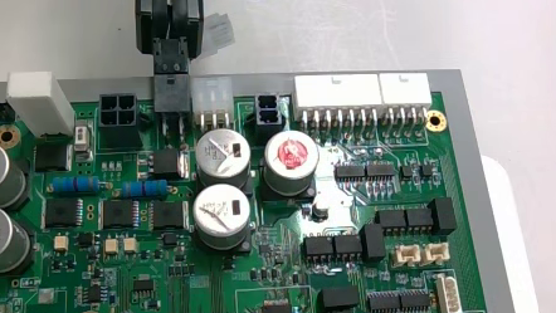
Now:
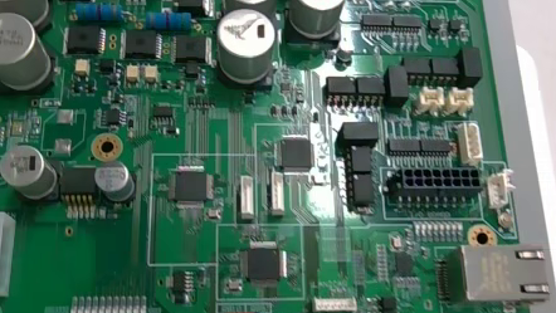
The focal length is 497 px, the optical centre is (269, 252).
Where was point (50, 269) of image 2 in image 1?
out of view
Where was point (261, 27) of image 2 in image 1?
[236, 202]
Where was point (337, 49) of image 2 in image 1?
[313, 204]
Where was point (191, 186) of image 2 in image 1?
out of view
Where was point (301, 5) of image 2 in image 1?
[274, 172]
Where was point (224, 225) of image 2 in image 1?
out of view
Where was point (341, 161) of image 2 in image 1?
out of view
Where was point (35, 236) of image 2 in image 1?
out of view
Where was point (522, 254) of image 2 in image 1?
out of view
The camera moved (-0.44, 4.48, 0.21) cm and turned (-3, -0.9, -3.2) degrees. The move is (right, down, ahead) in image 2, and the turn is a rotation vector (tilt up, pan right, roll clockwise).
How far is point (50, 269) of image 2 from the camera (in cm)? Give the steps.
Same point in image 1: out of view, so can't triangulate
Depth ≈ 14.5 cm
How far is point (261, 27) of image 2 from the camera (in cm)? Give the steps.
Same point in image 1: (236, 202)
Lens distortion: small
Corrected for the turn = (236, 202) rotated by (3, 0.9, 3.2) degrees = (247, 174)
Disparity in y = 174 − 27 = 147 px
Pixels from centre = 174 − 252 = -78 px
Depth = (focal length × move down − pixels from centre × move ahead) / disparity = (497 × 4.48 − (-78) × 0.21) / 147 = (2226.56 − (-16.38)) / 147 = 2242.94 / 147 = 15.3 cm
